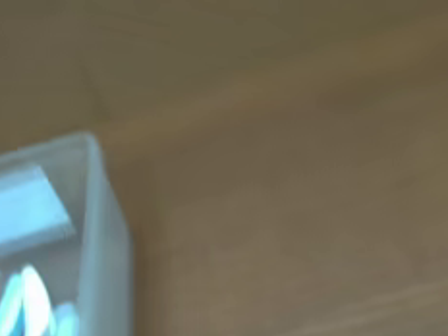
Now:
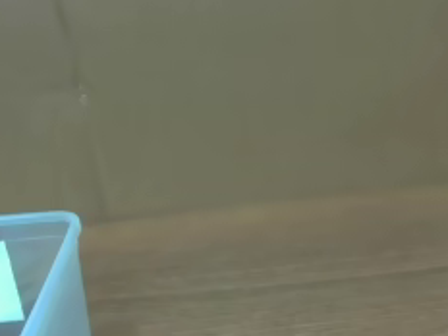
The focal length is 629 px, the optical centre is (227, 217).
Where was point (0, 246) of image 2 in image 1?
[38, 170]
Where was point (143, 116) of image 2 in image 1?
[121, 20]
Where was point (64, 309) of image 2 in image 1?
[104, 213]
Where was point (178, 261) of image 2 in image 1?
[180, 143]
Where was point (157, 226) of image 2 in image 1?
[155, 114]
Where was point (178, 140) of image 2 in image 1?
[156, 33]
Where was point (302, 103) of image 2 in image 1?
out of view
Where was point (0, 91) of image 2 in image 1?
out of view
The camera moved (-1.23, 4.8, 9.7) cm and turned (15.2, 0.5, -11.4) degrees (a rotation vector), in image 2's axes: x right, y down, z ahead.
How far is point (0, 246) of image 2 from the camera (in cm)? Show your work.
Match in image 1: (38, 170)
Lens distortion: small
With the camera's turn undone = (38, 170) rotated by (-15.2, -0.5, 11.4) degrees = (27, 300)
Parallax in y = 300 - 246 = 54 px
Pixels from centre = 300 - 217 = 83 px
Depth = (focal length * move down - pixels from centre * move ahead) / parallax = (629 * 4.8 - 83 * 9.7) / 54 = (3019.2 - 805.1) / 54 = 2214.1 / 54 = 41.0 cm
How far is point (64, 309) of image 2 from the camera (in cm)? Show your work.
Match in image 1: (104, 213)
Lens distortion: small
With the camera's turn undone = (104, 213) rotated by (-15.2, -0.5, 11.4) degrees = (81, 356)
Parallax in y = 356 - 309 = 47 px
Pixels from centre = 356 - 217 = 139 px
Depth = (focal length * move down - pixels from centre * move ahead) / parallax = (629 * 4.8 - 139 * 9.7) / 47 = (3019.2 - 1348.3) / 47 = 1670.9 / 47 = 35.6 cm
